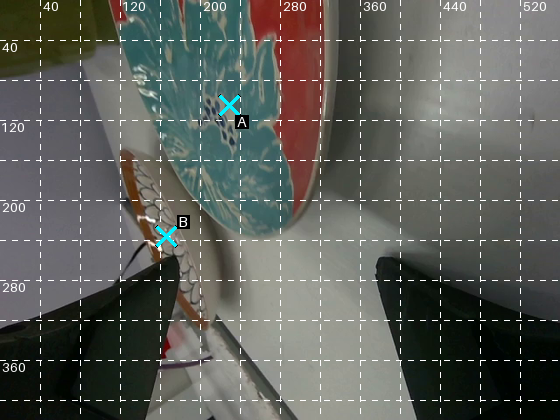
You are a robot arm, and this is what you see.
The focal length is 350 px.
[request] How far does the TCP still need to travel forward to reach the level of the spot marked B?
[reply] About 0.180 m.
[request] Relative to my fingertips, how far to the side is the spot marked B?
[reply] 0.142 m left.
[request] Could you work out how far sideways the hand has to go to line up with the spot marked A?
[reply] 0.027 m left.
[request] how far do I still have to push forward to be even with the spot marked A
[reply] About 0.086 m.
